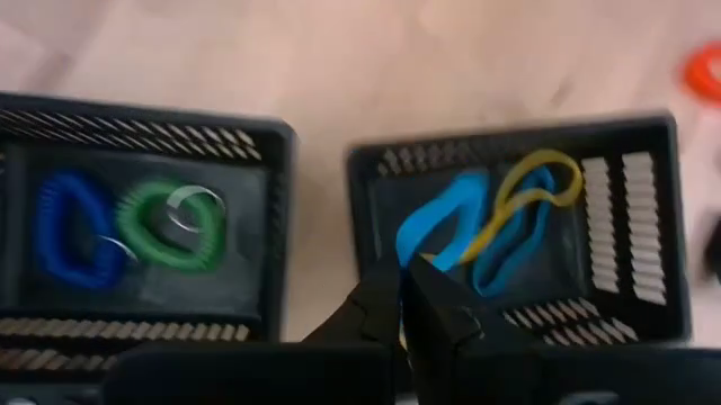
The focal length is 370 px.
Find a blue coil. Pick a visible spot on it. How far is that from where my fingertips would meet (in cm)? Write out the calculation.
Where the fingertips would meet: pixel (397, 269), depth ≈ 11.0 cm
Blue coil: pixel (65, 189), depth ≈ 17.4 cm
Forward = object depth - fingertip depth = 17.4 - 11.0 = 6.4 cm
Right of the fingertips ≈ -15.4 cm
Down from the fingertips ≈ -2.7 cm
Distance = √(forward² + right² + down²) = √(6.4² + (-15.4)² + (-2.7)²) = 16.9 cm
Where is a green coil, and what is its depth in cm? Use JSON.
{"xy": [196, 260], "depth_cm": 18.5}
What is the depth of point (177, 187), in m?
0.184
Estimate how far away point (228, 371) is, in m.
0.035
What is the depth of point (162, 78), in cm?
18.9
